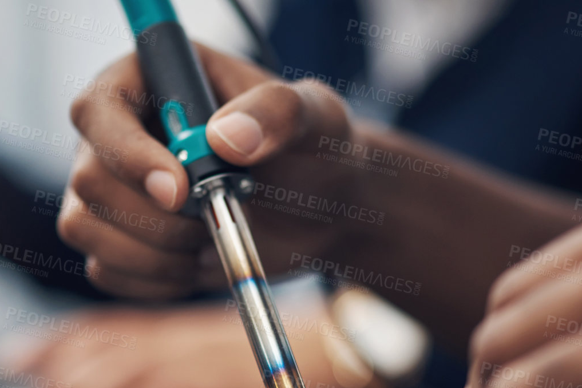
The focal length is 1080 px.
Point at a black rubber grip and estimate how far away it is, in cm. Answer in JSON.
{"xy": [175, 72], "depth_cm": 37.5}
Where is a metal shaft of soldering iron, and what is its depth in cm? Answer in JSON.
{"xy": [262, 320], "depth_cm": 32.8}
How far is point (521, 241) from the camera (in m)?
0.54
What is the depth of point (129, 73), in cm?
42.3
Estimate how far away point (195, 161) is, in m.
0.35
